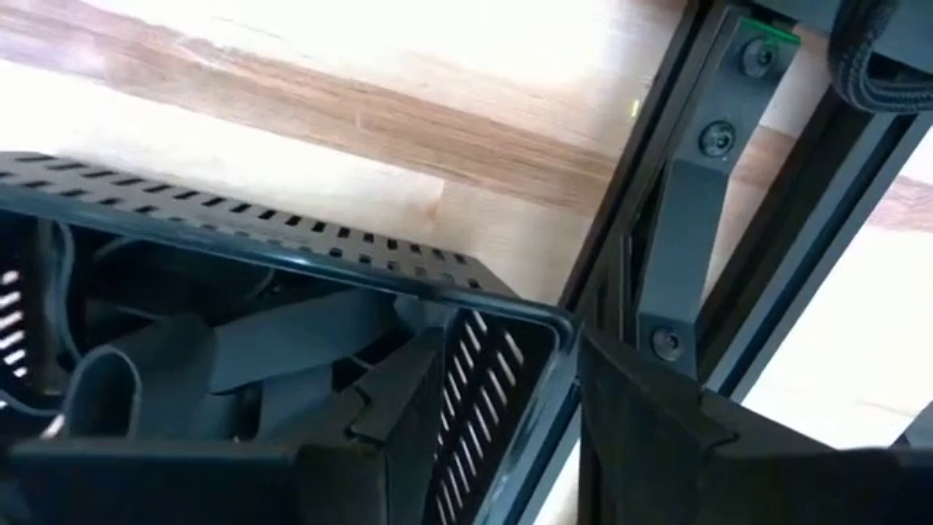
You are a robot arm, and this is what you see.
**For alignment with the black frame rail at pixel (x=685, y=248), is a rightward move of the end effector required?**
yes

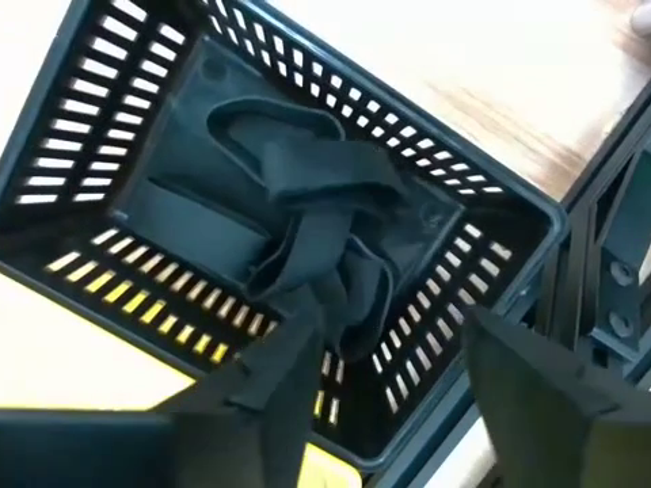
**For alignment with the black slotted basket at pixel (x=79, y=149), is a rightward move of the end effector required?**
no

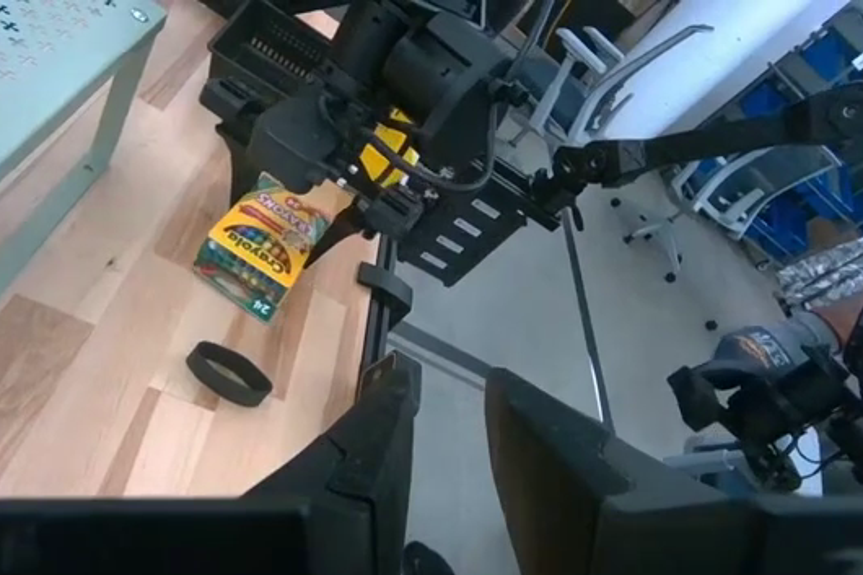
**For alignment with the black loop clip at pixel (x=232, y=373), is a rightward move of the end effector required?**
no

